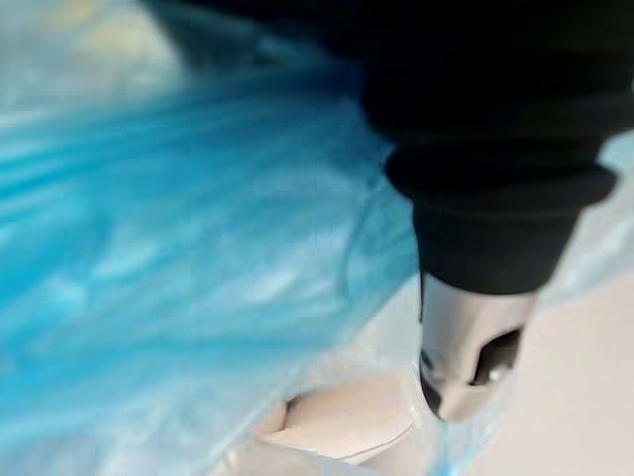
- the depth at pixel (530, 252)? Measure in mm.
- I'd estimate 161 millimetres.
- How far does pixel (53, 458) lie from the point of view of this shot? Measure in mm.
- Looks like 178 millimetres.
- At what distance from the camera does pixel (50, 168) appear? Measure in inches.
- About 6.3 inches.
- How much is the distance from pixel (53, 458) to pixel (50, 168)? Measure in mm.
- The distance is about 173 millimetres.
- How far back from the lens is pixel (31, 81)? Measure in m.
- 0.139 metres from the camera.
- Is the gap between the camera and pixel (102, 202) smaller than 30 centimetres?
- yes
